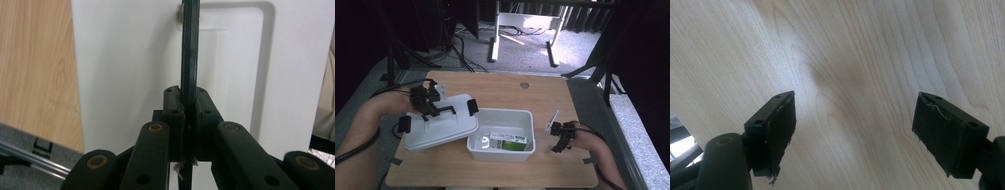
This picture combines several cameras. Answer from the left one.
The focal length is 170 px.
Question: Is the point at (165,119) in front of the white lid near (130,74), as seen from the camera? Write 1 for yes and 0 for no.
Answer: 1

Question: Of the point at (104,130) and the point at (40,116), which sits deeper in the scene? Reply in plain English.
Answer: It's the point at (40,116).

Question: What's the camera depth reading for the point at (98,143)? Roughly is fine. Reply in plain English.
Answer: The point at (98,143) sits about 21 cm away.

